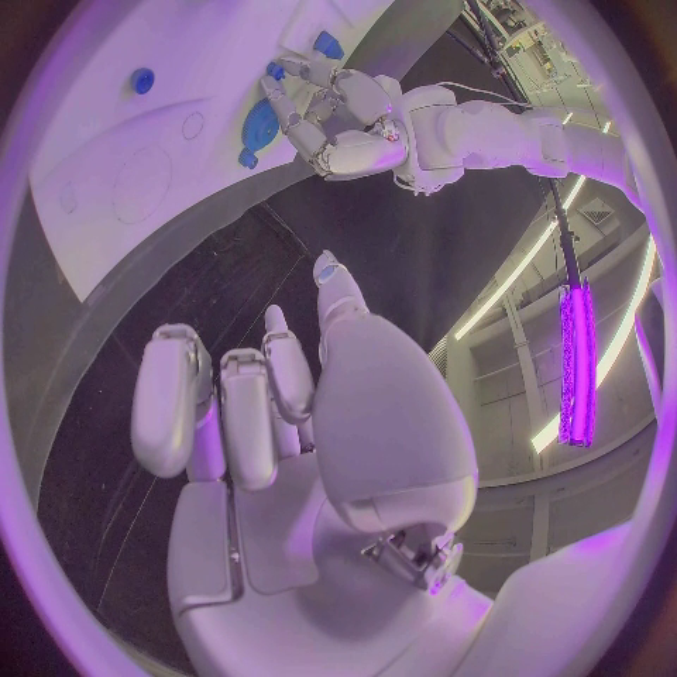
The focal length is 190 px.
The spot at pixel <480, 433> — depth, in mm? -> about 2059 mm
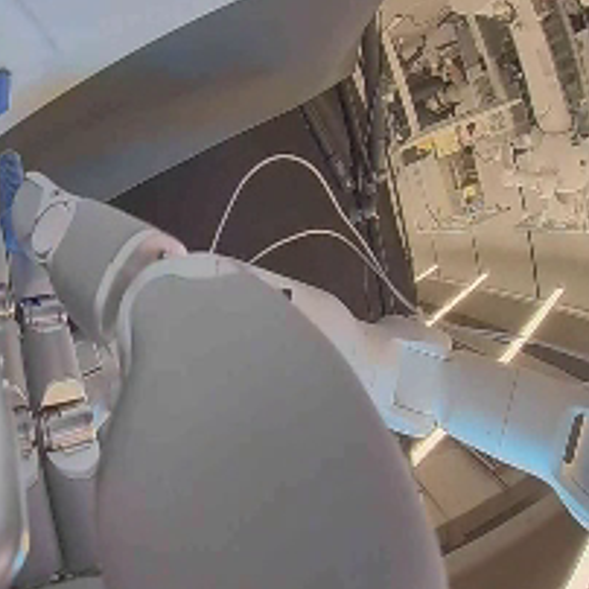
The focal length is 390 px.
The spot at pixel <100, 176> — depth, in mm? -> about 479 mm
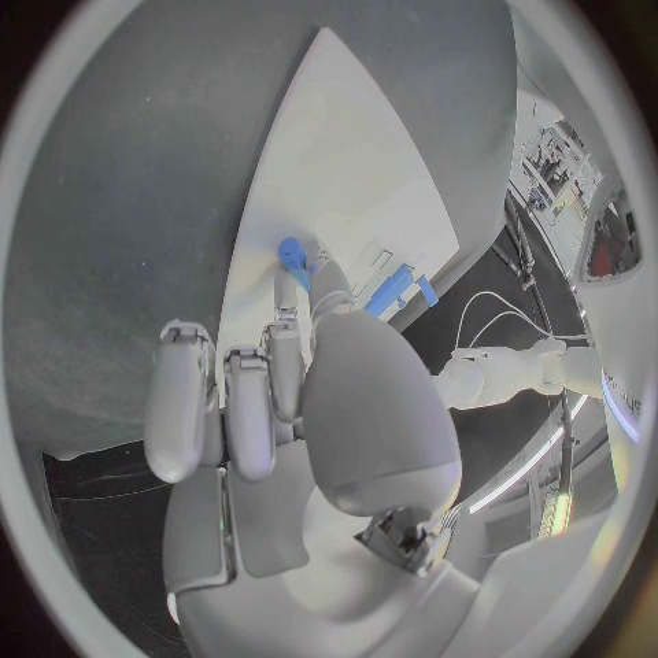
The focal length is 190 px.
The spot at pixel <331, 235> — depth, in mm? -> about 124 mm
